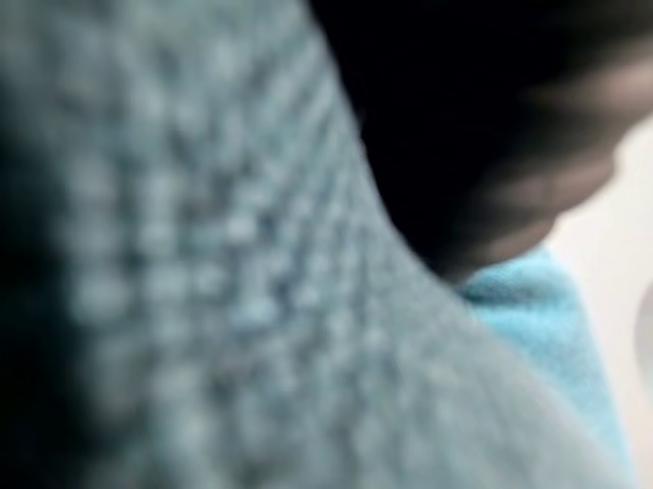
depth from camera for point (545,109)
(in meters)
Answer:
Point (545,109) sits about 0.076 m away.
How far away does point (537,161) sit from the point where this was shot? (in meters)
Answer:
0.084 m, roughly.
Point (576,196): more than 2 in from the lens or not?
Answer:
yes
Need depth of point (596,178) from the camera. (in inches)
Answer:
Looks like 3.5 in.
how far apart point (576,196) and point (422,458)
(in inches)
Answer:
Around 3.3 in, point to point.
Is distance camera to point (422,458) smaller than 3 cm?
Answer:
no
